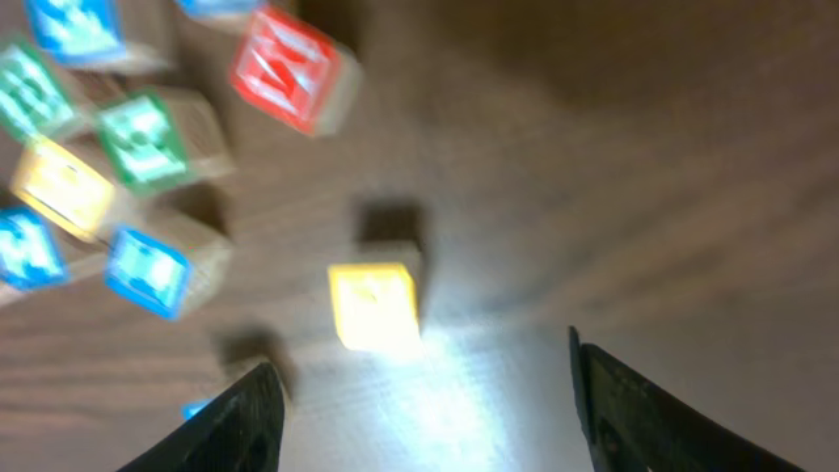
Is the gripper's aim off the wooden cube @ (x=295, y=76) by no more than 4.3 centimeters?
Answer:
Nope.
Is the gripper's aim off the yellow cube @ (x=371, y=287) by no more than 0.9 centimeters?
Answer:
Nope.
How far are the pincers' tips from the blue-faced cube @ (x=33, y=266) (centimetres)?
Answer:
Around 18.1 centimeters.
How far forward, along the gripper's axis, is the yellow cube @ (x=371, y=287) from the tips of the jaws (centimetres)?
Answer:
Around 6.4 centimeters.
